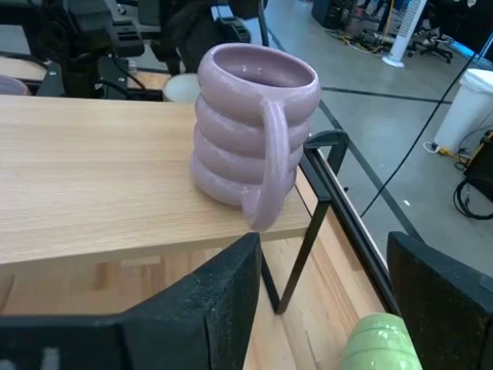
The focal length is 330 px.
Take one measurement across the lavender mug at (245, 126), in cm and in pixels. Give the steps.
Real size ≈ 12.3 cm
Endpoints: (222, 203), (270, 48)
Apparent size = √((270 - 222)² + (203 - 48)²) = 162 px
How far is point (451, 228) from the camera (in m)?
2.073
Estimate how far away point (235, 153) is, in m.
0.226
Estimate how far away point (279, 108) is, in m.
0.199
